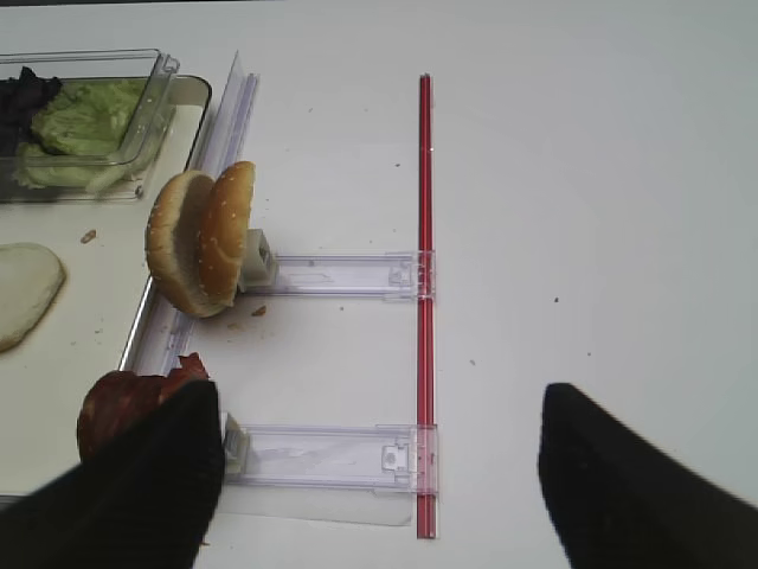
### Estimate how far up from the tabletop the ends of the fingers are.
I'd estimate 0.218 meters.

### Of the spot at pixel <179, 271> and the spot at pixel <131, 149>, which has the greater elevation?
The spot at pixel <179, 271> is higher.

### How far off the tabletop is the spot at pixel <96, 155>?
It's 0.026 meters up.

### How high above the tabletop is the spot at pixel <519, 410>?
Its height is 0.000 meters.

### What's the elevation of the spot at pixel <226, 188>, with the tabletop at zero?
It's 0.096 meters up.

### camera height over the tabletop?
It's 0.334 meters up.

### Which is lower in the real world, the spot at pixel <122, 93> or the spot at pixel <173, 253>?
It's the spot at pixel <122, 93>.

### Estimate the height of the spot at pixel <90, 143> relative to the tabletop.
It's 0.022 meters up.

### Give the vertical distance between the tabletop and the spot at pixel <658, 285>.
It's 0.000 meters up.

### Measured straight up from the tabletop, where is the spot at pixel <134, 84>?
It's 0.024 meters up.

